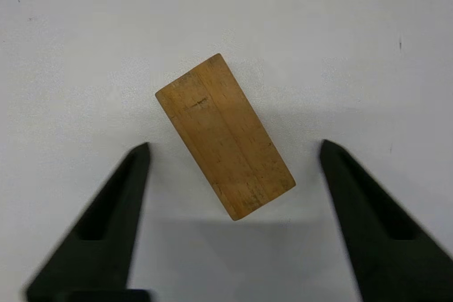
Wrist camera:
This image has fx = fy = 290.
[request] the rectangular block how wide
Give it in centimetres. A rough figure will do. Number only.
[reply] 3
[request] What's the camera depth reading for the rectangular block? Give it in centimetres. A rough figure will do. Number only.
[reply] 13
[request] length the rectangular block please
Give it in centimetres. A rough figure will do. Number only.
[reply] 7
